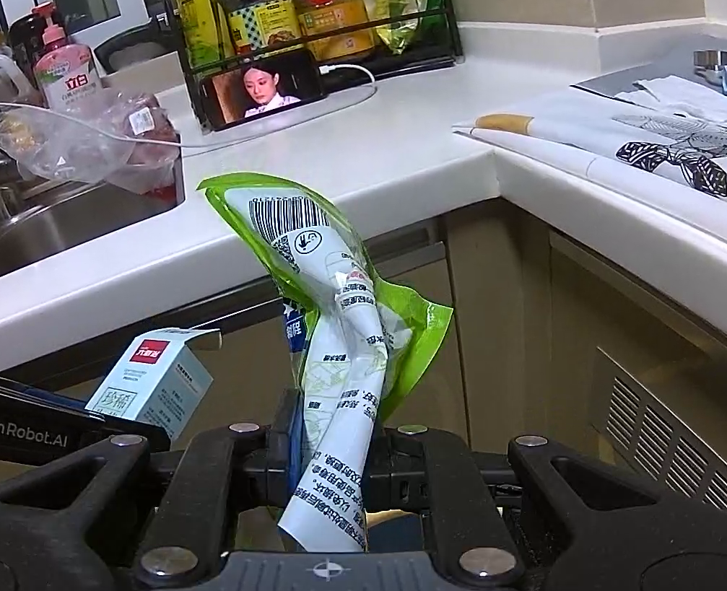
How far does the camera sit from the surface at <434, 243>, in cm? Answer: 42.9
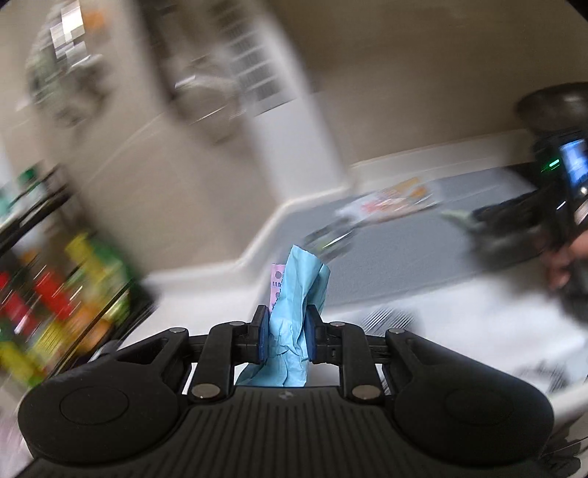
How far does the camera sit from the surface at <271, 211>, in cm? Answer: 57.6
